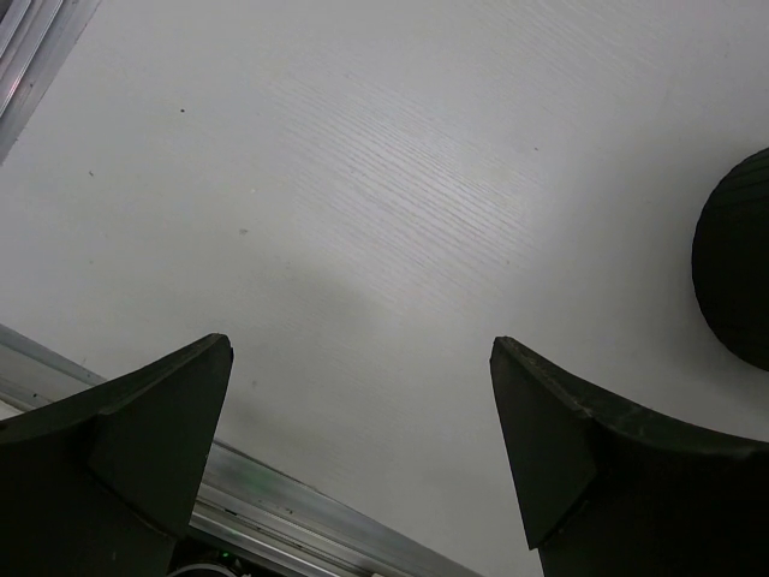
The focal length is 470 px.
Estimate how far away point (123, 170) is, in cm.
31.2
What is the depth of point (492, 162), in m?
0.34
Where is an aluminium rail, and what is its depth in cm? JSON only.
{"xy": [275, 511], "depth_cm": 33.7}
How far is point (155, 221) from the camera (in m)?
0.32
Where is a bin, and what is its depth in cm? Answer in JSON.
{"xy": [739, 271], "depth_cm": 31.4}
